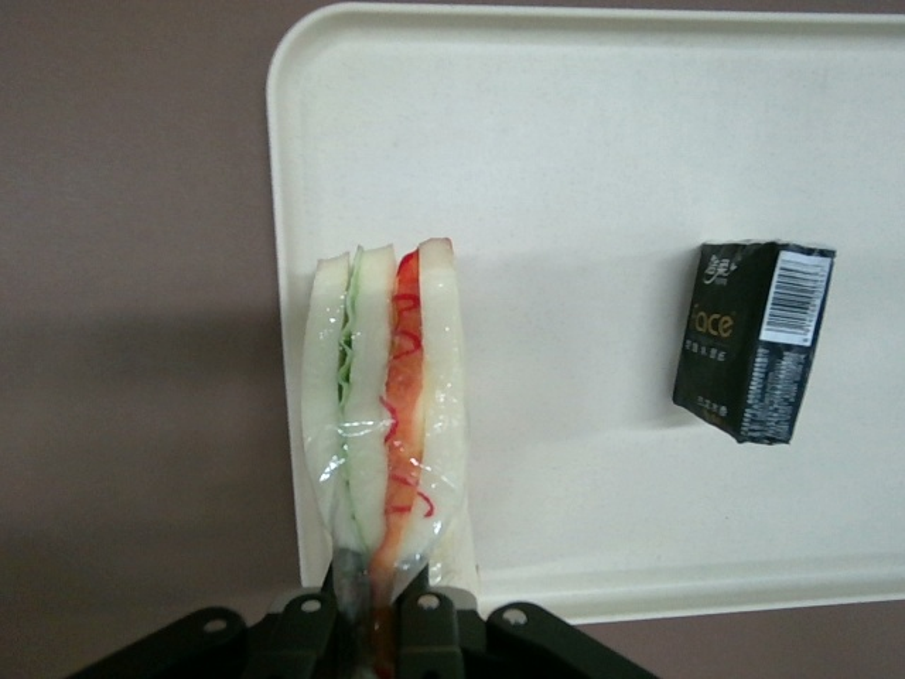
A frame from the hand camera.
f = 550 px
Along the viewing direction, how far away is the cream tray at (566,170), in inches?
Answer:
9.3 in
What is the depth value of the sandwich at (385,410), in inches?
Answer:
5.4 in
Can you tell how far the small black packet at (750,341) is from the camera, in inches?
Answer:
8.4 in
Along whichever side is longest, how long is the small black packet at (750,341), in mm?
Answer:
77 mm
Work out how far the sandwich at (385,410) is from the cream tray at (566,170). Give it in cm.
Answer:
15.1 cm
